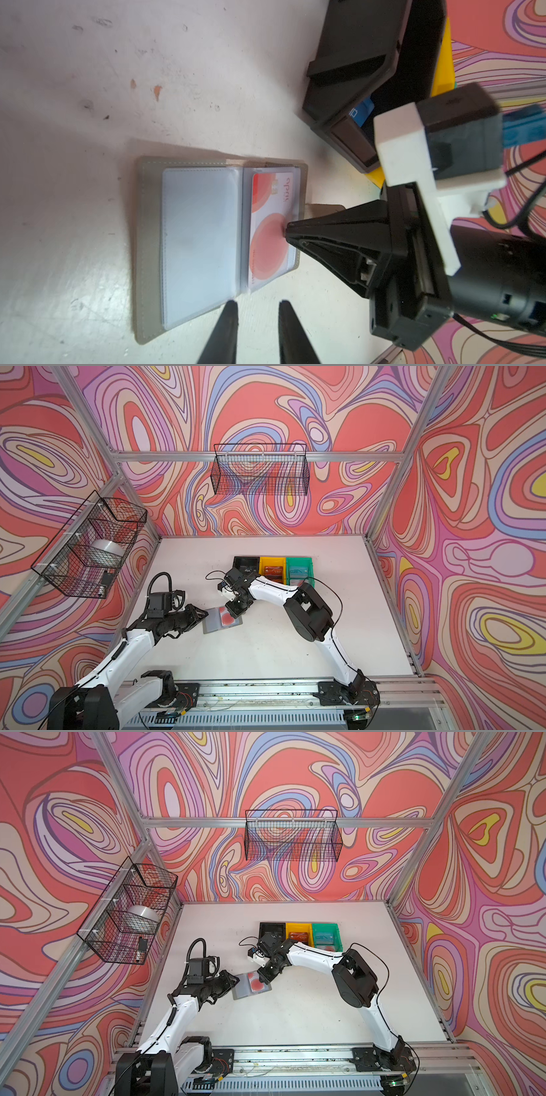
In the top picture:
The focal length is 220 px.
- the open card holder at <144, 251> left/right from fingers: 6.6 cm to the left
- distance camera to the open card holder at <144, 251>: 13.1 cm
